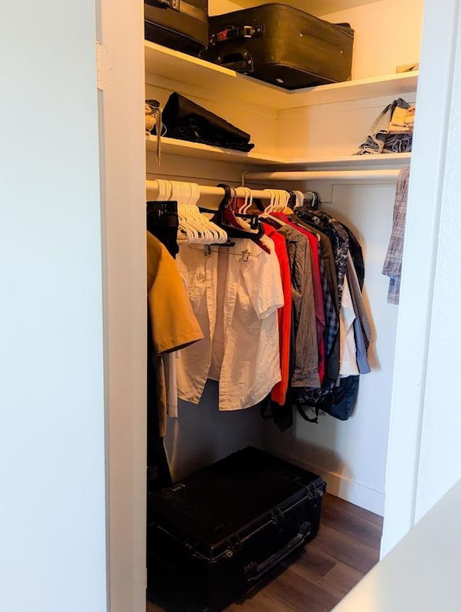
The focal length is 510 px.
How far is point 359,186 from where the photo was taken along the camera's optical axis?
7.99 feet

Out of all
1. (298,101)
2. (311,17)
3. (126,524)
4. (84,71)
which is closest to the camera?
(84,71)

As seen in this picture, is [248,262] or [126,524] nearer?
[126,524]

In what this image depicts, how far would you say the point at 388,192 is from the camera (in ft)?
7.71

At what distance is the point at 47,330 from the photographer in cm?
133

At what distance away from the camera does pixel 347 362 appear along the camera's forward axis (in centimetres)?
237

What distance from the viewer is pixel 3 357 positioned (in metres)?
1.35

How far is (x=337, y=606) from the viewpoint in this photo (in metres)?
0.47

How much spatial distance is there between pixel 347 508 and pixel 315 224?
1.44 m

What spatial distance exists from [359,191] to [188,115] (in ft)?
3.10

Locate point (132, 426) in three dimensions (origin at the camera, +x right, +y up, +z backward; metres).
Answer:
(-0.26, -0.33, -1.39)

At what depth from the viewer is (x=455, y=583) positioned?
0.51m

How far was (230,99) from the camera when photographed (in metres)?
2.40

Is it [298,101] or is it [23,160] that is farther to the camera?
[298,101]

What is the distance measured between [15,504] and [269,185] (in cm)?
194

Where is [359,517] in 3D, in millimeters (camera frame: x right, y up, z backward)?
(637, -1039, -2533)

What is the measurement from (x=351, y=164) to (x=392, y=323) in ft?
2.53

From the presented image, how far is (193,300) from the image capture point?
84.6 inches

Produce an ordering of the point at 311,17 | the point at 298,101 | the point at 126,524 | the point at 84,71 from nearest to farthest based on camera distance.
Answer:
the point at 84,71
the point at 126,524
the point at 311,17
the point at 298,101

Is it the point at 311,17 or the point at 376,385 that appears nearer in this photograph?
the point at 311,17

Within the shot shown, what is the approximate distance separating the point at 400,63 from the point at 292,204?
757 mm

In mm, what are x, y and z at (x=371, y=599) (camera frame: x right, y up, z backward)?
(132, -274, -481)

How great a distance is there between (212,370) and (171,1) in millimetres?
1430
